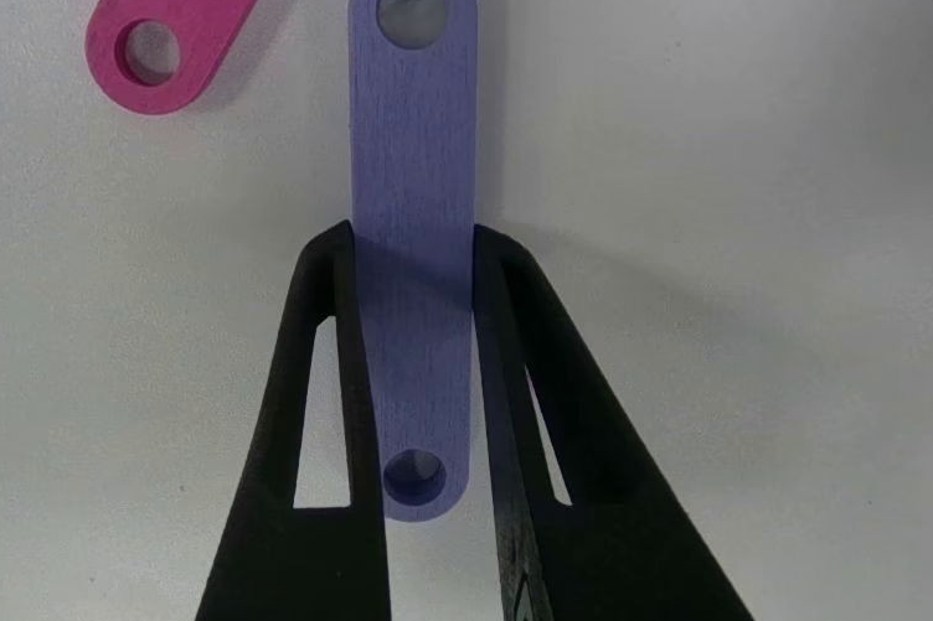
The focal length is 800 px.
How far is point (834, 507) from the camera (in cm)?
13.5
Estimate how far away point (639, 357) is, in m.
0.13
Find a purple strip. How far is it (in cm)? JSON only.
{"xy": [413, 143], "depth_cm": 10.8}
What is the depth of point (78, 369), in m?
0.13
